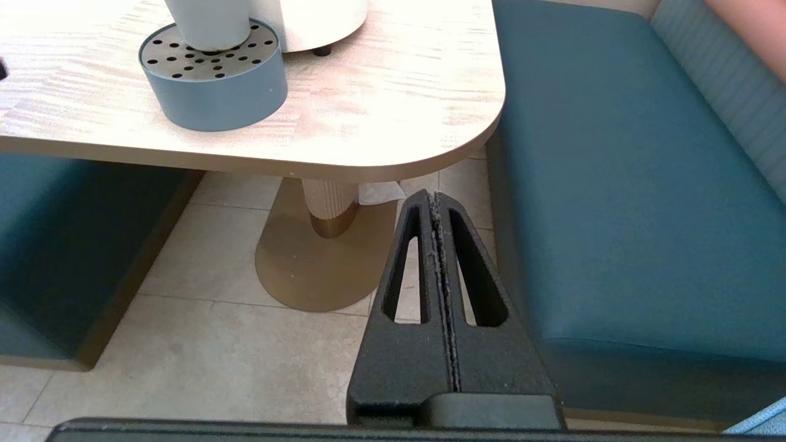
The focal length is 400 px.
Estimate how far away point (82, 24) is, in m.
0.48
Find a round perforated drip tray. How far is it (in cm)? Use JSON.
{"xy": [173, 60], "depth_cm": 34.8}
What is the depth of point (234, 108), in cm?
34.5
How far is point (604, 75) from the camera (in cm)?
96.3
